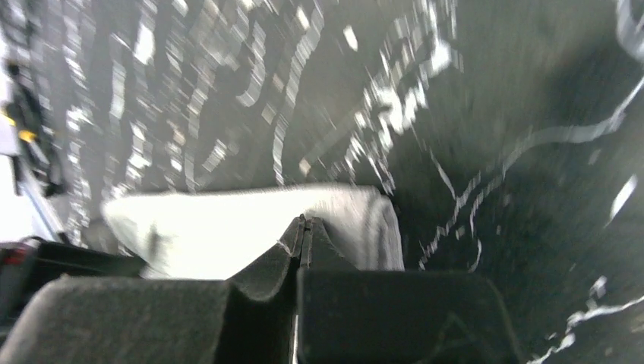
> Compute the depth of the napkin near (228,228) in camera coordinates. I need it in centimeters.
Roughly 20.8 cm from the viewpoint.
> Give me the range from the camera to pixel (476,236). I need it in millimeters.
About 117 mm from the camera.
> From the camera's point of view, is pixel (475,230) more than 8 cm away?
yes
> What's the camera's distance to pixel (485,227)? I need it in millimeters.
Roughly 115 mm.
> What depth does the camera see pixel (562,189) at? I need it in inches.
About 3.9 in from the camera.
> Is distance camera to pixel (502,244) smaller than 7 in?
yes
